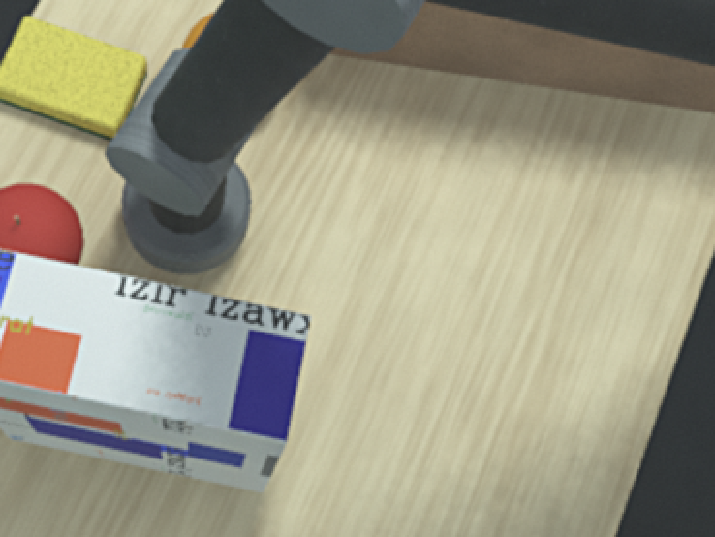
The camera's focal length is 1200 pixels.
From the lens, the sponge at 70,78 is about 79.7 cm away.
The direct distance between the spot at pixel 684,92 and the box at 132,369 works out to 47.1 cm.
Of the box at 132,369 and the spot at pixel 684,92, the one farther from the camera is the spot at pixel 684,92.
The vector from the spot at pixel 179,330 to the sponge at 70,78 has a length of 29.0 cm.
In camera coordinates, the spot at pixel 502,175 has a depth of 84.4 cm.
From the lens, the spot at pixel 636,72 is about 83.5 cm away.
